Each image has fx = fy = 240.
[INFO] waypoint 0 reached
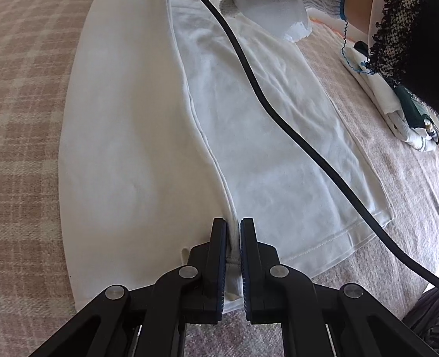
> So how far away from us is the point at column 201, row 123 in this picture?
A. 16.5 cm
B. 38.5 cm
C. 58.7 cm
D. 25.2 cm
A
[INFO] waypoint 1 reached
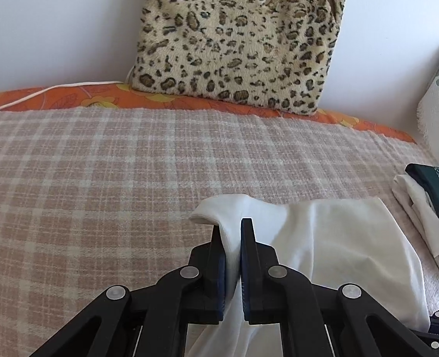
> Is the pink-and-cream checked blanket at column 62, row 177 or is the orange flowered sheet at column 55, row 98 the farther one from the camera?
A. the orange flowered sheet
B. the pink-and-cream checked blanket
A
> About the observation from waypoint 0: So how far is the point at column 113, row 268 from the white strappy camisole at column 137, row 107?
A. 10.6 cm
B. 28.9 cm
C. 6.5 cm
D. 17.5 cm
A
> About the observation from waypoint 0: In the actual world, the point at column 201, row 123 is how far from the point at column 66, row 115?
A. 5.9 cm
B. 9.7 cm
B
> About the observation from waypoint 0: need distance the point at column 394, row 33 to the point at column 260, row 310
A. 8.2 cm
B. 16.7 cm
B
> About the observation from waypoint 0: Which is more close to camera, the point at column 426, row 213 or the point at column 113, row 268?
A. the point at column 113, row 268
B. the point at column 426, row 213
A
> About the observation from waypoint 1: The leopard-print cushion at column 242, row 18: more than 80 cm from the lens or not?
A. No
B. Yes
A
